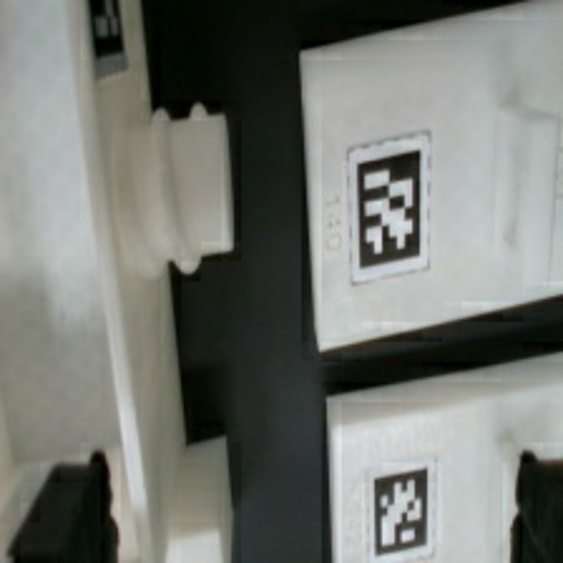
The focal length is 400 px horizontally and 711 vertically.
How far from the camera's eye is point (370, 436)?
0.468ft

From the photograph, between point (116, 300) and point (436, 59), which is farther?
point (436, 59)

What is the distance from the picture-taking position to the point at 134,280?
10.0 centimetres

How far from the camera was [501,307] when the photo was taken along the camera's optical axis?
0.135 meters

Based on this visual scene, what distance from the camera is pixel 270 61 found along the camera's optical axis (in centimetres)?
12.6

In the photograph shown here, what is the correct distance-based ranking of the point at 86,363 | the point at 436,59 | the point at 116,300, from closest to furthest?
the point at 116,300
the point at 436,59
the point at 86,363

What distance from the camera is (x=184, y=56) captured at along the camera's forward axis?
0.124 metres

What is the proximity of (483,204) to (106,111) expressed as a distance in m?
0.110

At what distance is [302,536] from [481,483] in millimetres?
69

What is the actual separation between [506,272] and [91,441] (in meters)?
0.149

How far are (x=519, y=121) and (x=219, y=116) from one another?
0.084 meters

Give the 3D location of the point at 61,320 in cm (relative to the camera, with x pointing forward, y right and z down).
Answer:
(13.7, -7.7, 0.8)

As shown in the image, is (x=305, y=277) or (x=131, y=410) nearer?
(x=131, y=410)

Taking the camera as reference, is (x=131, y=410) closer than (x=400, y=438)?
Yes

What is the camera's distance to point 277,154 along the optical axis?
0.433 ft

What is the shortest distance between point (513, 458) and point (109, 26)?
154mm

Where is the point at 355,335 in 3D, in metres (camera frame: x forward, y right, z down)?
(0.133, 0.023, 0.011)

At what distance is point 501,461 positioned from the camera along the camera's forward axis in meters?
0.148

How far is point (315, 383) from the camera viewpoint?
0.490 ft

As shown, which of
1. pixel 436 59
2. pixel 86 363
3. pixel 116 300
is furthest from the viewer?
pixel 86 363

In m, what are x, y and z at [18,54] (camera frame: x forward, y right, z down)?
(0.121, -0.081, -0.038)

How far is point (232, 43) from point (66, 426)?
3.83 inches

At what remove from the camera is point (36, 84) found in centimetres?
12.2
